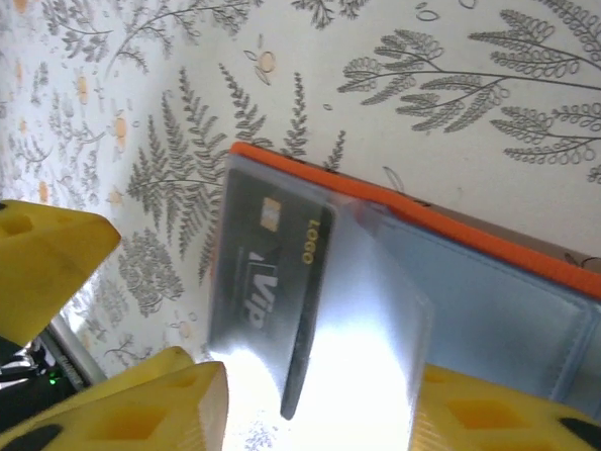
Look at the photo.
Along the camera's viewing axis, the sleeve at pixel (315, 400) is 13.9 cm out.
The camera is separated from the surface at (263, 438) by 18.0 cm.
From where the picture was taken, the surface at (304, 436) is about 15.6 cm away.
